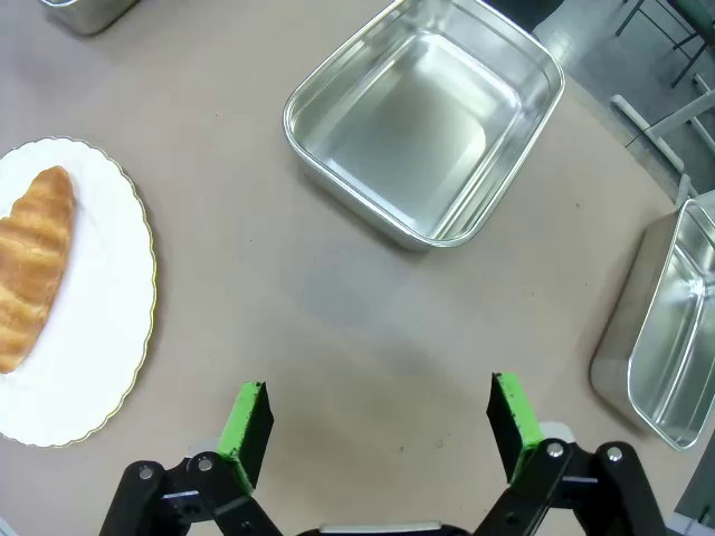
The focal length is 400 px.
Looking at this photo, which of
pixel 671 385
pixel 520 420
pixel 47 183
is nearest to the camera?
pixel 520 420

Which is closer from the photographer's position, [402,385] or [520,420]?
[520,420]

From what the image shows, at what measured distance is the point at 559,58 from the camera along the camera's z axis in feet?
4.600

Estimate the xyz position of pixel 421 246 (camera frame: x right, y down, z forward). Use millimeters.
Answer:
(37, -17, 232)

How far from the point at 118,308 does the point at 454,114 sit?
0.272 m

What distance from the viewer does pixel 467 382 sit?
0.846 ft

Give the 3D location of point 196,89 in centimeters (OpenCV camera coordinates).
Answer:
(-12.0, -13.8, 26.1)

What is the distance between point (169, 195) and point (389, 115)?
165 millimetres

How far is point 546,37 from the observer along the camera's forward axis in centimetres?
141.3

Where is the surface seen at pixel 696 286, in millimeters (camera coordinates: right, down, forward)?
(336, 10, 298)

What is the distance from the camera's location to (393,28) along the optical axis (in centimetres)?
24.7

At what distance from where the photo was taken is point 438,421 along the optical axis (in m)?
0.252

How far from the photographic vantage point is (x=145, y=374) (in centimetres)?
23.2

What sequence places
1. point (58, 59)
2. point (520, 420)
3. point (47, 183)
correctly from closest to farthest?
point (520, 420) → point (47, 183) → point (58, 59)

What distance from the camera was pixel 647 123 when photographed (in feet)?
4.430

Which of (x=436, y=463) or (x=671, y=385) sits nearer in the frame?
(x=436, y=463)

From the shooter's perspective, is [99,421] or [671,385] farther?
[671,385]

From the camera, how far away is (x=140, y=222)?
9.02 inches

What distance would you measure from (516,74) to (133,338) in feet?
1.090

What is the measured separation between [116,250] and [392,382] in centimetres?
19.9

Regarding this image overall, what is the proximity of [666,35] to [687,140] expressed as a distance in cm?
80.4

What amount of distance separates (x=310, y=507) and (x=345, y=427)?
6.2cm

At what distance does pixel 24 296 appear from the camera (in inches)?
7.56
